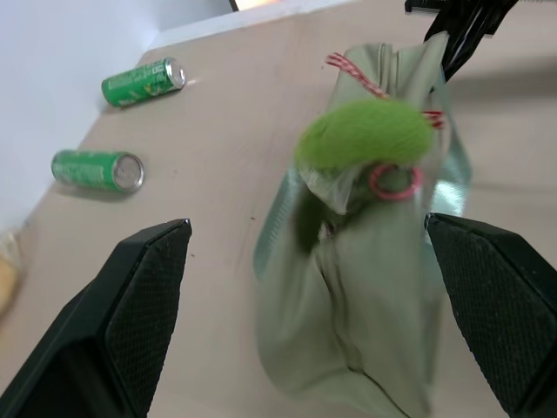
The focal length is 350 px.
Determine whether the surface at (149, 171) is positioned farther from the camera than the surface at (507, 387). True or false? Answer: True.
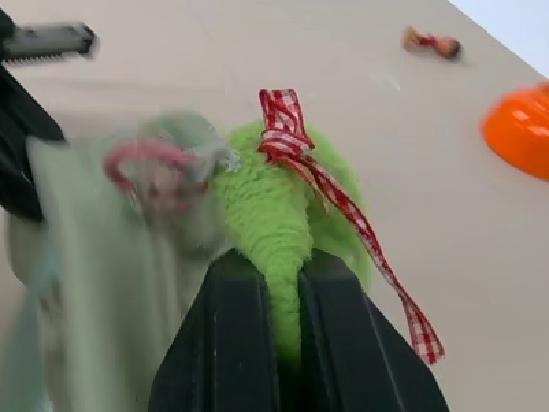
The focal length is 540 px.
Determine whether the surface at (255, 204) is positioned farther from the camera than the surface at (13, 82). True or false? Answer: False.
